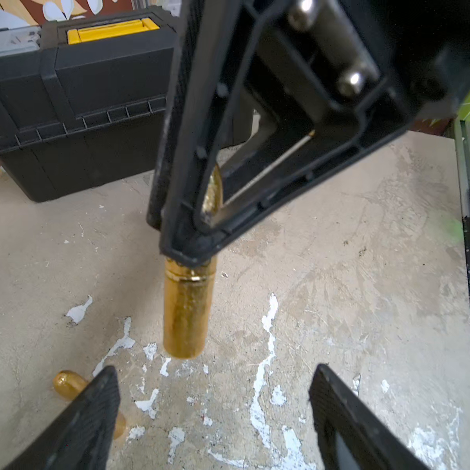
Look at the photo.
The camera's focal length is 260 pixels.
Q1. Does the lipstick at x=188, y=314 sit on the left-hand side of the gripper in this picture? (Y/N)
A1. Y

Q2. What's the approach distance from the fingertips to the lipstick at x=188, y=314? Answer in meters.
A2. ~0.012 m

Q3. Please tell me if, in the camera image, the end effector must shift up or down to be aimed at the lipstick at x=188, y=314.
A3. Up

